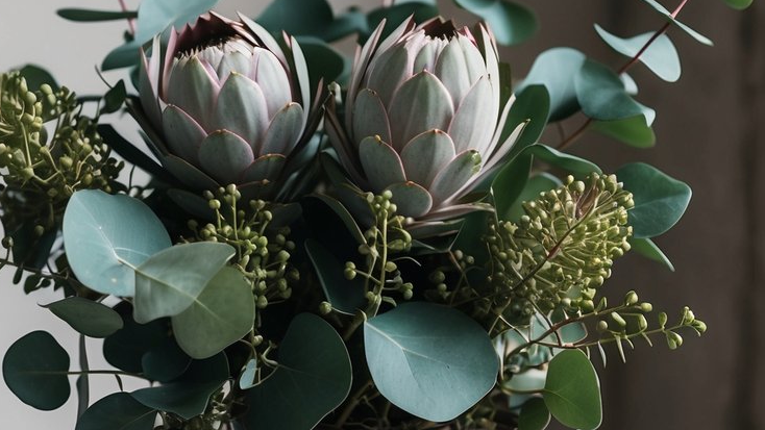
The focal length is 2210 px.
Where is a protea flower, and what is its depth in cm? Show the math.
Pixel: (424, 118)
Edge pixels: (406, 215), (440, 20)
Apparent size = sqrt((440 - 406)^2 + (215 - 20)^2) = 198 px
True size ≈ 11.0 cm
Depth = focal length * true size / apparent size = 2210 * 11.0 / 198 = 122.8 cm
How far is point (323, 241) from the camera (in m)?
1.302
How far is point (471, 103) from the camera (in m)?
1.228
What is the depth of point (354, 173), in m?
1.271
